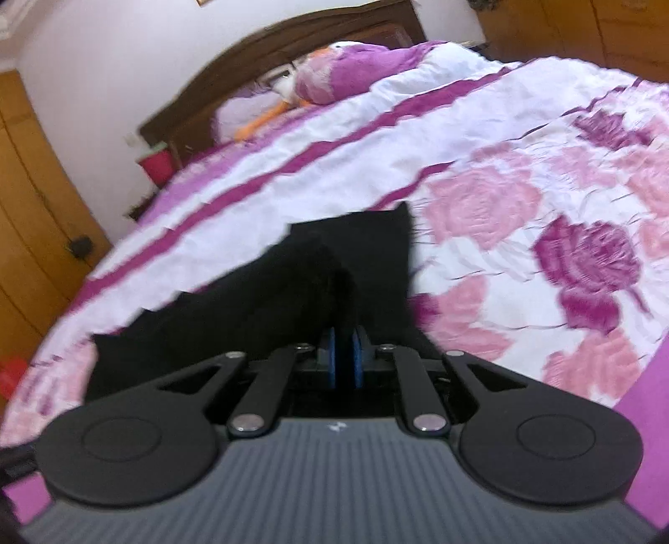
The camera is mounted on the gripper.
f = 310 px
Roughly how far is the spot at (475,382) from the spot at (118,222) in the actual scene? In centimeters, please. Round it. 292 centimeters
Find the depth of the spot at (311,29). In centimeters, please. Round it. It's roughly 162 centimeters from the lens.
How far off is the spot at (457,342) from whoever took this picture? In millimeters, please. I'd estimate 162 millimeters.
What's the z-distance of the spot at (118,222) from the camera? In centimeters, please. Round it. It's roughly 220 centimeters from the lens.
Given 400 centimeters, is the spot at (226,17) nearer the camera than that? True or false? true
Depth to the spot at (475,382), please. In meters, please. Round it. The spot at (475,382) sits about 0.07 meters away.
